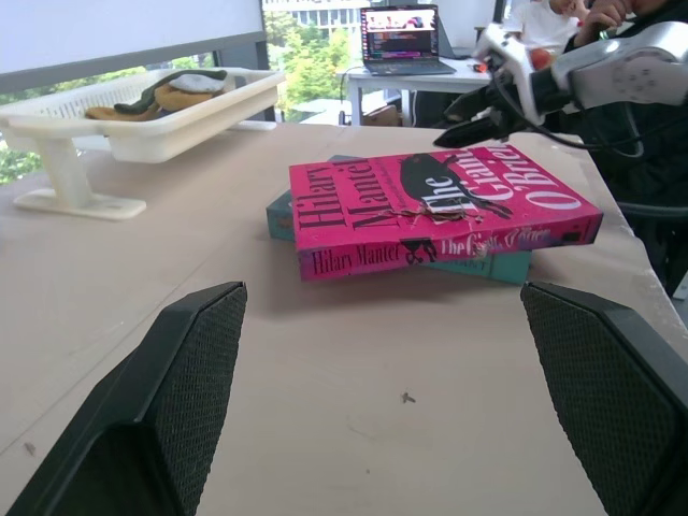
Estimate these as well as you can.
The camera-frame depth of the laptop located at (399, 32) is 114.0 cm.
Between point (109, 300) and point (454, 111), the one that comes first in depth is point (109, 300).
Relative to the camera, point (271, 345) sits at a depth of 27.4 cm.
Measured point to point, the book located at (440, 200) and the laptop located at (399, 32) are 98.9 cm apart.
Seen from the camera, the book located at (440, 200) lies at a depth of 33.4 cm.
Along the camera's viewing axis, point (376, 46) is 114.5 cm out.
